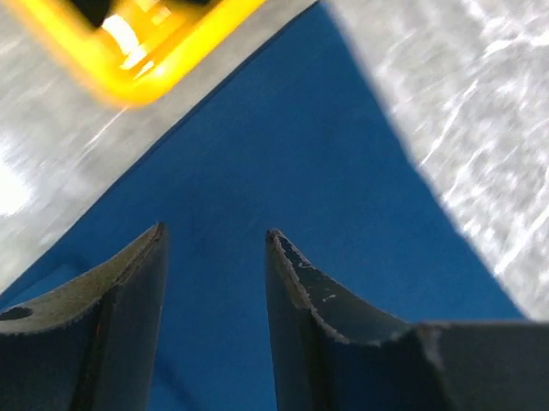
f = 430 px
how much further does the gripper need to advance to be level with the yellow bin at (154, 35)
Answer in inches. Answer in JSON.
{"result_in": 4.9}
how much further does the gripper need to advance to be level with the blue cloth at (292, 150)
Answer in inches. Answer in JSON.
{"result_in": 4.2}
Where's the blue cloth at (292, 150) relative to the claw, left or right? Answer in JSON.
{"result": "right"}
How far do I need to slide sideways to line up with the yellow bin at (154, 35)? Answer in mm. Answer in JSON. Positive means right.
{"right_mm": -37}
